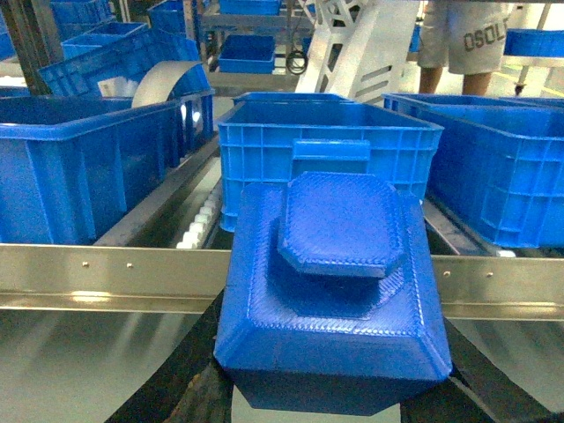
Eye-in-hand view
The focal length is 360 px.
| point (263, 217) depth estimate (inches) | 3 |
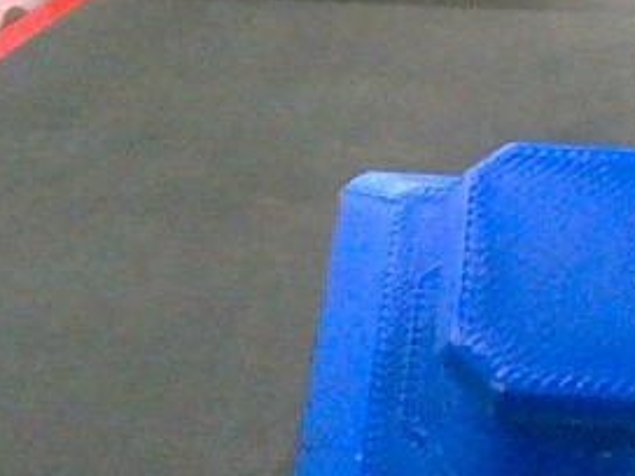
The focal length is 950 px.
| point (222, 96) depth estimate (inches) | 33 |
